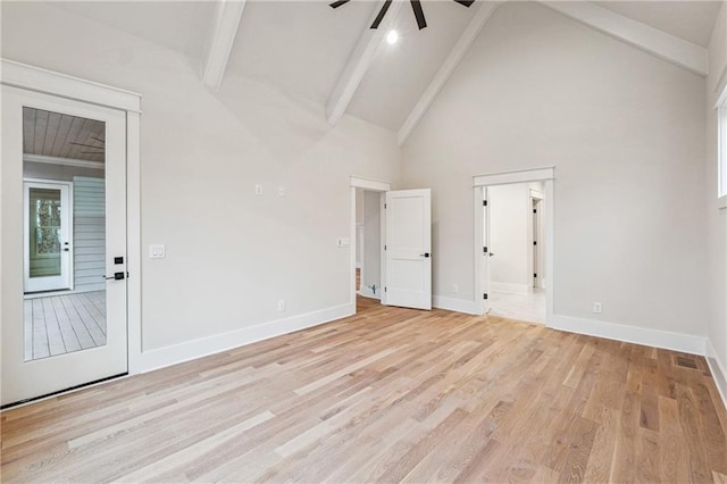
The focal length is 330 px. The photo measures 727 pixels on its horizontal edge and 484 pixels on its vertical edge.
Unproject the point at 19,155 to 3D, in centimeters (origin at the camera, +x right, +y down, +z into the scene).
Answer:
(-267, -67, 255)

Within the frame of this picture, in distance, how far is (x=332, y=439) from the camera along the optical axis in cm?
212

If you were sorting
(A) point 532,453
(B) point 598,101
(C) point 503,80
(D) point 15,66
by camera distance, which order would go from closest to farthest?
(A) point 532,453 < (D) point 15,66 < (B) point 598,101 < (C) point 503,80

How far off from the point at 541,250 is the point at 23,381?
8.87m

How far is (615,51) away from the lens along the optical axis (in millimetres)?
4066

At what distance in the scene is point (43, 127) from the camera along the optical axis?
2.70m

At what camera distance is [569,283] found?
4.45 metres

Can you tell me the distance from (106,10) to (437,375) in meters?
4.33

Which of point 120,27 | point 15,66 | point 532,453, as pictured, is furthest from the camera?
point 120,27

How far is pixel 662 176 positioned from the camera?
3820 mm

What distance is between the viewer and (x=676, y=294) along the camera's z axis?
3.77 m

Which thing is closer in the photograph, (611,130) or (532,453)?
(532,453)

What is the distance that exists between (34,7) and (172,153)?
1360 mm

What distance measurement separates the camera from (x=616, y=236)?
411cm

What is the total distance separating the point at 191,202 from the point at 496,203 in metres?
6.40

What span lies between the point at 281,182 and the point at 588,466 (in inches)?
154

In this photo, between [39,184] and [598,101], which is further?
[598,101]

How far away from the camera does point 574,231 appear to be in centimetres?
439

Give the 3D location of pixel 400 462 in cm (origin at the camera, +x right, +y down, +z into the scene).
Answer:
(21, 128, 190)

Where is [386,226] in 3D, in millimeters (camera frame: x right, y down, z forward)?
(420, -277, 5922)

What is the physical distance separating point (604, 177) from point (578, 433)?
3.31m

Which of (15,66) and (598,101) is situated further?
(598,101)

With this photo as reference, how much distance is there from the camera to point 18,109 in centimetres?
254
